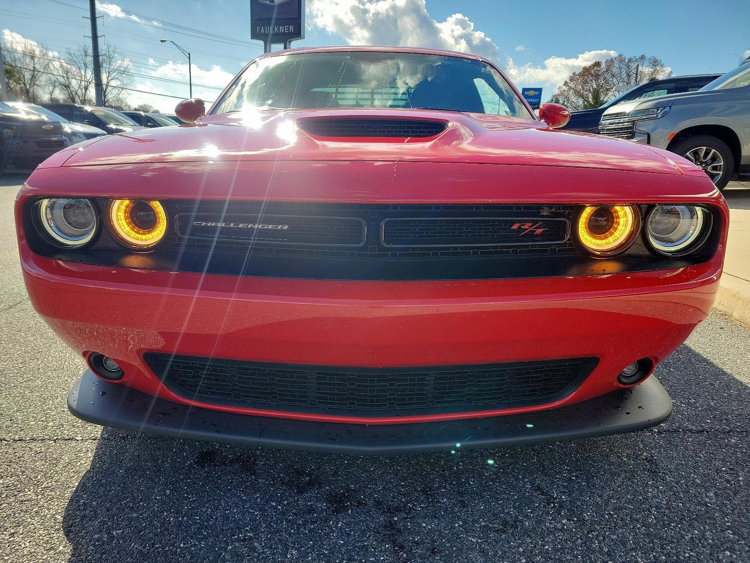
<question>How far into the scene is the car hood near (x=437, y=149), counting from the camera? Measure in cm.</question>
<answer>approx. 165 cm</answer>
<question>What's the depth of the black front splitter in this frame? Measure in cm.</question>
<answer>approx. 163 cm</answer>
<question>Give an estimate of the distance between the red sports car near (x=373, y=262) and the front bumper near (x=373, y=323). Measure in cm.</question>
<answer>approx. 17 cm</answer>
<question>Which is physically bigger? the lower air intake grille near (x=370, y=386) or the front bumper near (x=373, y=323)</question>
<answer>the front bumper</answer>
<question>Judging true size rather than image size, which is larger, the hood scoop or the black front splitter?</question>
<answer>the black front splitter</answer>
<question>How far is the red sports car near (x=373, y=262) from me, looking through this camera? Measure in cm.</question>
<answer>approx. 158 cm</answer>
